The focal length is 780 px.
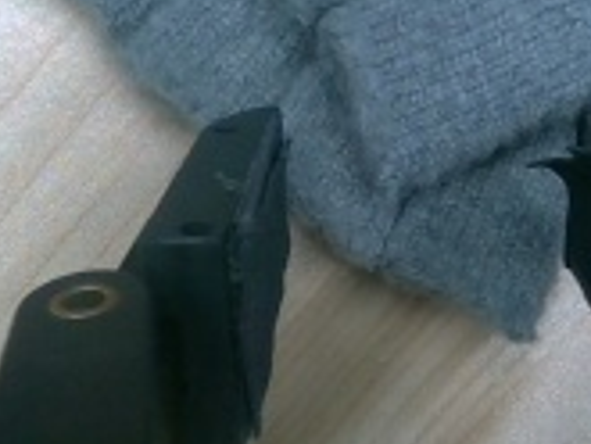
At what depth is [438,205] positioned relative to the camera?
0.098 meters

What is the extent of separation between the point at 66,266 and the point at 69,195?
10mm

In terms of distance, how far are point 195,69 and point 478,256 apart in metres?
0.045

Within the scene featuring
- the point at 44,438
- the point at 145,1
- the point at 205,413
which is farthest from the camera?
the point at 145,1

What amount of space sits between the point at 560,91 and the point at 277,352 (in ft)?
0.177

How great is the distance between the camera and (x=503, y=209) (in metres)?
0.098

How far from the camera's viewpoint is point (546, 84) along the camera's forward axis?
97 mm

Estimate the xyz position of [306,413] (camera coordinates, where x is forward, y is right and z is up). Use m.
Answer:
(0.114, 0.002, -0.027)

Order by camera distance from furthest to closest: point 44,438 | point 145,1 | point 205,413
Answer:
1. point 145,1
2. point 205,413
3. point 44,438

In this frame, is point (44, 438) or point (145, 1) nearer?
point (44, 438)

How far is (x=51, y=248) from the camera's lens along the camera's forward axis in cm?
11.5

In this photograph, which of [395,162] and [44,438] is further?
[395,162]

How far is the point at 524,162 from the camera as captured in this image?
0.099 meters

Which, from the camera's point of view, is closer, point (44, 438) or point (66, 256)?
point (44, 438)

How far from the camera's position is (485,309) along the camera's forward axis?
9.9cm

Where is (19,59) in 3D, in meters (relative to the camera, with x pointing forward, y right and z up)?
(0.117, -0.040, 0.024)

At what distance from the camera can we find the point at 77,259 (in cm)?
11.5

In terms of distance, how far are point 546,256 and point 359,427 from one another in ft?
0.123

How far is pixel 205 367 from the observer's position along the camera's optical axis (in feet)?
0.257

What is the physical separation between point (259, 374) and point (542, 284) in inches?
1.54

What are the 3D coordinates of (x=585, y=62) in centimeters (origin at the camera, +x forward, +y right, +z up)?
(9.8, 3.8, 2.1)

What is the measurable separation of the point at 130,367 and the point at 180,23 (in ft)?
0.200

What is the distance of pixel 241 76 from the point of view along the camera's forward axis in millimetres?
101
